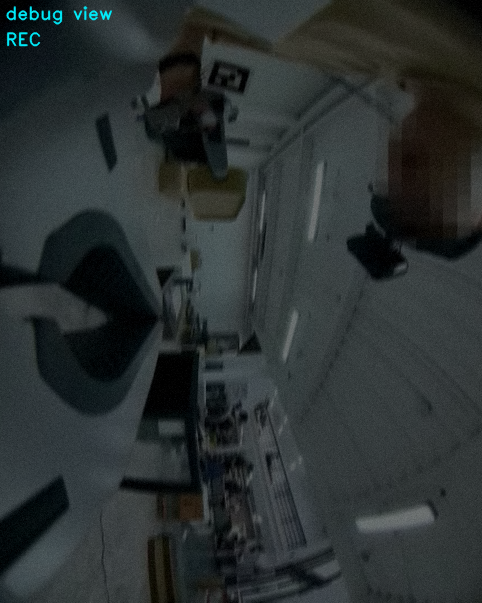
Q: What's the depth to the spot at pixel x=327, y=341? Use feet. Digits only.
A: 7.5
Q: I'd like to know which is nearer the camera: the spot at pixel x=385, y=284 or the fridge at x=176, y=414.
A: fridge at x=176, y=414
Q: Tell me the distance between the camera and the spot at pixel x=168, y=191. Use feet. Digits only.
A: 10.7
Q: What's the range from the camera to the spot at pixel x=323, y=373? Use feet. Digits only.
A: 8.2
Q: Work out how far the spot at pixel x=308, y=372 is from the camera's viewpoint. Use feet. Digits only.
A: 9.9
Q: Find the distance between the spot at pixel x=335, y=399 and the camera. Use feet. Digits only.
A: 7.1
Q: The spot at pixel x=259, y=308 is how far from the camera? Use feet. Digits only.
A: 19.1
